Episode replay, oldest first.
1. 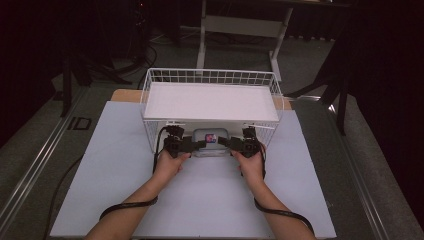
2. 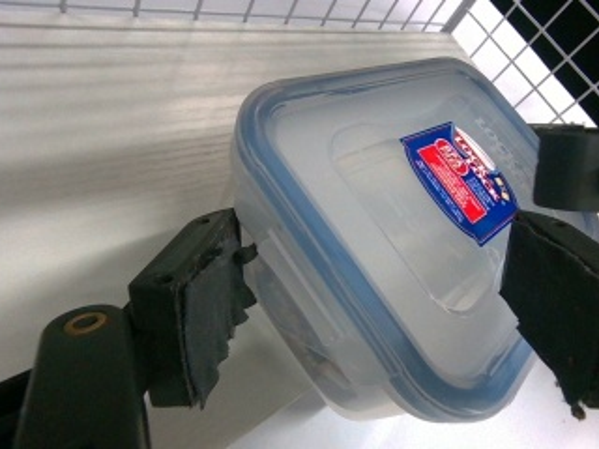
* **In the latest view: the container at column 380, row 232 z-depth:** 8cm
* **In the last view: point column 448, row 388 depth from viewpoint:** 7cm
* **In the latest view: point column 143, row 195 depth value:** 13cm
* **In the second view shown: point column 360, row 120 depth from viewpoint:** 10cm
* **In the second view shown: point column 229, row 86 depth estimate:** 17cm
